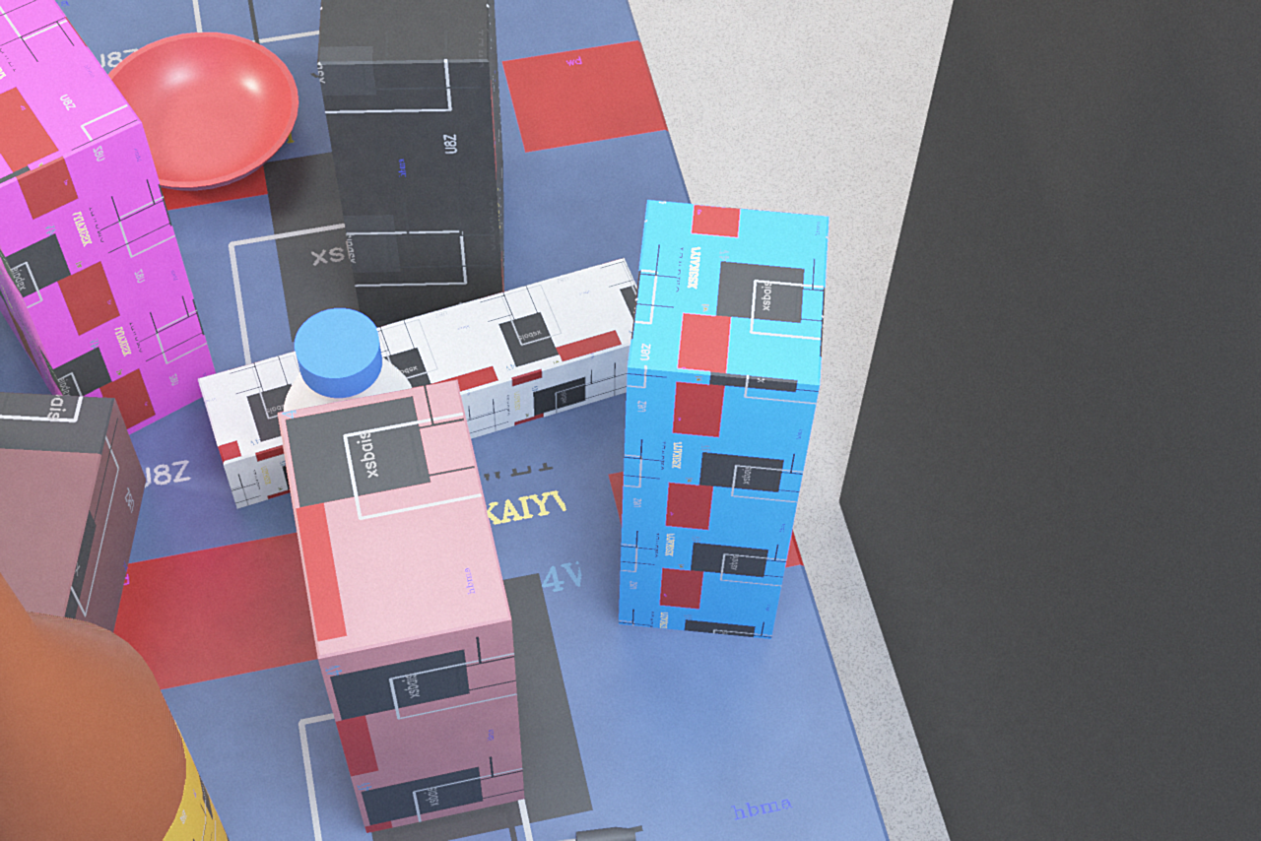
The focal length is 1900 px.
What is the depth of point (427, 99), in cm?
73.0
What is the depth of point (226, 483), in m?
0.807
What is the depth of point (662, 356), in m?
0.617
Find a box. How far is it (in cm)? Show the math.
Position in the image: (416, 150)
Edge pixels: (334, 162), (501, 152)
Apparent span = √((501 − 334)² + (162 − 152)²) = 167 px
Real span ≈ 6.7 cm
Distance from the camera = focal length × real span ÷ apparent span = 1900 × 6.7 ÷ 167 = 76.2 cm
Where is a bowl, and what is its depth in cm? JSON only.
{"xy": [208, 106], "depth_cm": 91.3}
